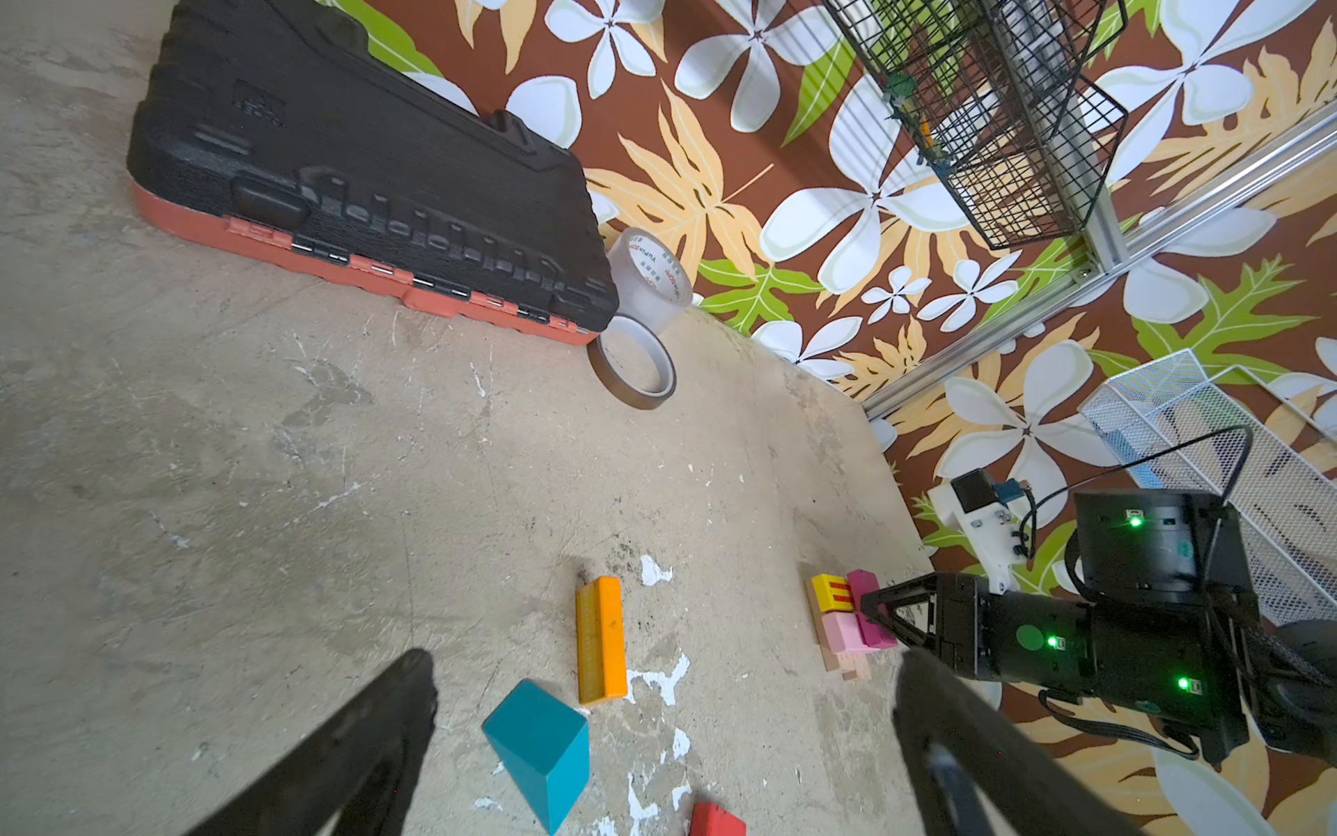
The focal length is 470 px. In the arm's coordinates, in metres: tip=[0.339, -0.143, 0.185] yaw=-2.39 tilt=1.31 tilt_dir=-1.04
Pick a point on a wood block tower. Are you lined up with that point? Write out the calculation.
Wood block tower: pixel (844, 621)
Spot straight below the gripper: (387, 795)
Gap right in the image ≈ 0.320 m
Gap up in the image ≈ 0.130 m
Image right, in the arm's axes = (cos(yaw), sin(yaw)) = (cos(-2.39), sin(-2.39)) = (-0.731, -0.683)
Image up, in the arm's axes = (-sin(yaw), cos(yaw)) = (0.683, -0.731)
Move = gap right * image right + gap up * image up = 0.320 * (-0.731, -0.683) + 0.130 * (0.683, -0.731) = (-0.145, -0.314) m
New position = tip + move = (0.339, -0.143) + (-0.145, -0.314) = (0.194, -0.457) m
Length of the move = sqrt((-0.145)^2 + (-0.314)^2) = 0.346 m
Lined up (within 0.02 m)? 0.346 >= 0.02, so no
